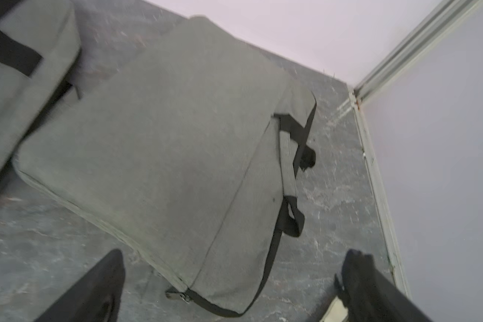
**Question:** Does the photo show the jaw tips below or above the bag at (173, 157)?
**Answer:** below

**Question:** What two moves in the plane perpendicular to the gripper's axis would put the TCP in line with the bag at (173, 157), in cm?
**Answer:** left by 6.9 cm, then down by 8.0 cm

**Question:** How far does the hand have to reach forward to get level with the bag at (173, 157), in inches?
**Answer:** 7.8 in

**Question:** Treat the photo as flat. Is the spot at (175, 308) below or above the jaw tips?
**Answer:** below

